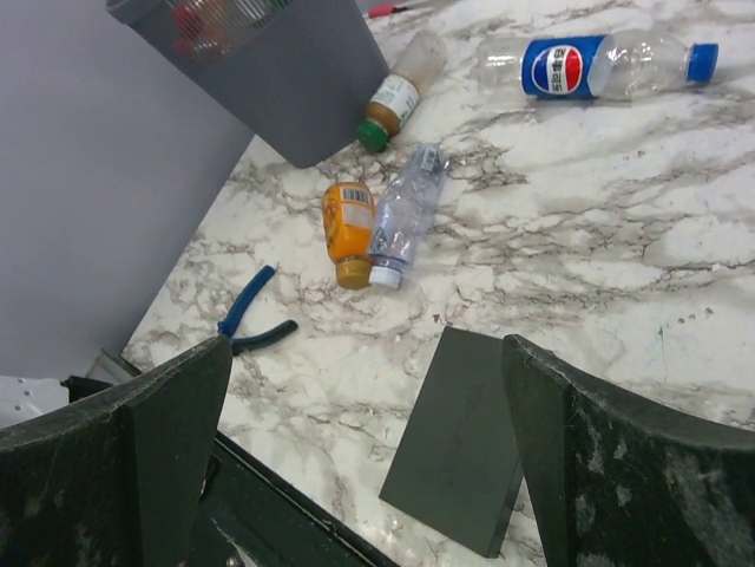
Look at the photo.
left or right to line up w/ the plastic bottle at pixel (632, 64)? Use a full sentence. To grasp the plastic bottle at pixel (632, 64), the jaws have to slide right.
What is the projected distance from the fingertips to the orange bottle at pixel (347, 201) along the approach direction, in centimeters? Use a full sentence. Ignoring sideways offset, the orange bottle at pixel (347, 201) is ahead of the fingertips along the tool axis by 32.7 centimeters.
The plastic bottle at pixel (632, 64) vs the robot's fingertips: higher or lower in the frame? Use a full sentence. In the frame, the plastic bottle at pixel (632, 64) appears higher than the robot's fingertips.
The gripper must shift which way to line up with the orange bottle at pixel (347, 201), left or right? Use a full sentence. To reach the orange bottle at pixel (347, 201), the hand has to go left.
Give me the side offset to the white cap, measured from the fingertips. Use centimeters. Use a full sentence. To line the gripper up with the white cap, it needs to move 0.8 centimeters to the right.
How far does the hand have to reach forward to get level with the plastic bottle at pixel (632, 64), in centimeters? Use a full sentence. The approach-axis offset between the TCP and the plastic bottle at pixel (632, 64) is 36.3 centimeters.
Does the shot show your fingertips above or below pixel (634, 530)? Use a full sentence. In the shot, the fingertips are above pixel (634, 530).
